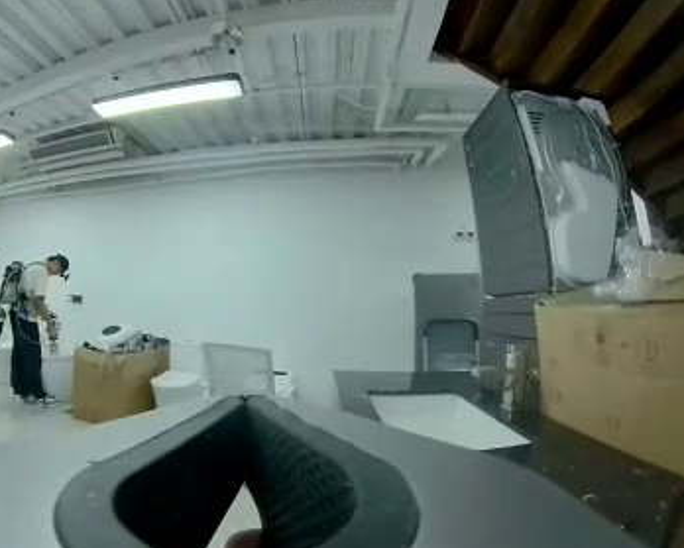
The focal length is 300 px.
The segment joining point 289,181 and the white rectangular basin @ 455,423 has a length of 2.8 m.
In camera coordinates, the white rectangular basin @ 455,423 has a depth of 0.8 m.
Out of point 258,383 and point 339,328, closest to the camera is point 258,383.
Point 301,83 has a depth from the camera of 2.2 m.
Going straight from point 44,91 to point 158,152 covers 1.6 m.
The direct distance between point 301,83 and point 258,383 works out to 2.3 m.
